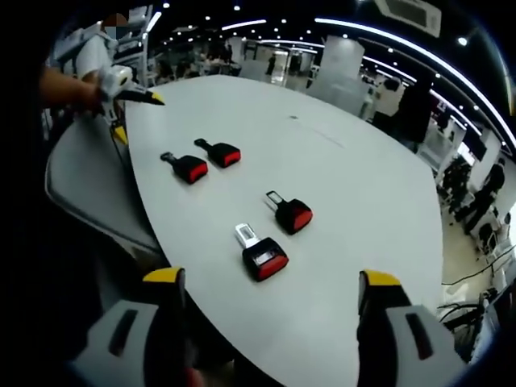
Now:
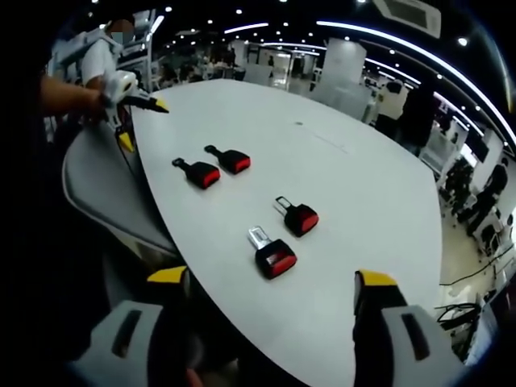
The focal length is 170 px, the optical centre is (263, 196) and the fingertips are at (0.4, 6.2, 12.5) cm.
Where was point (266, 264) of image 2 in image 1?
[254, 265]
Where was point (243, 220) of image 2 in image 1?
[231, 216]
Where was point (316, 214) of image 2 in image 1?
[310, 210]
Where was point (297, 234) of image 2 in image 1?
[289, 231]
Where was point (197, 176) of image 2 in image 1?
[185, 170]
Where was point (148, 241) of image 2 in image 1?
[131, 240]
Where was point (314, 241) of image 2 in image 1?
[307, 239]
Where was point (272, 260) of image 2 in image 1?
[260, 261]
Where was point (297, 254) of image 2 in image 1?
[288, 254]
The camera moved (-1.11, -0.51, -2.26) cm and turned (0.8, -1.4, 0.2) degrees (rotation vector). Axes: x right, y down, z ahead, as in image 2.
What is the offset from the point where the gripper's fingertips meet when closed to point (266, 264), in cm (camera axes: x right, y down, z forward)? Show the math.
Same point in image 1: (254, 265)
Lens distortion: small
With the camera's turn undone = (254, 265) rotated by (-0.8, 1.4, -0.2) degrees = (258, 268)
Shift in x = 258 - 266 = -8 px, too small to triangulate
Depth ≈ 22.5 cm
Right of the camera ≈ 0.5 cm
Down from the camera ≈ 9.5 cm
Offset = (right, down, depth) - fingertips = (0.5, 9.5, 22.5) - (0.4, 6.2, 12.5) = (0.1, 3.3, 10.0) cm
Between the fingers? no
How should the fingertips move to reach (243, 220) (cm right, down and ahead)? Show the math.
Same point in image 1: (231, 216)
Lens distortion: small
With the camera's turn undone = (231, 216) rotated by (-0.8, 1.4, -0.2) degrees = (235, 218)
Shift in x = 235 - 243 = -8 px, too small to triangulate
Depth ≈ 30.1 cm
Right of the camera = (x - centre x) · depth / focal length = (243 - 263) · 30.1 / 170 = -3.5 cm
Down from the camera = (y - centre y) · depth / focal length = (220 - 196) · 30.1 / 170 = 4.2 cm
Offset = (right, down, depth) - fingertips = (-3.5, 4.2, 30.1) - (0.4, 6.2, 12.5) = (-3.9, -2.0, 17.6) cm
Between the fingers? no
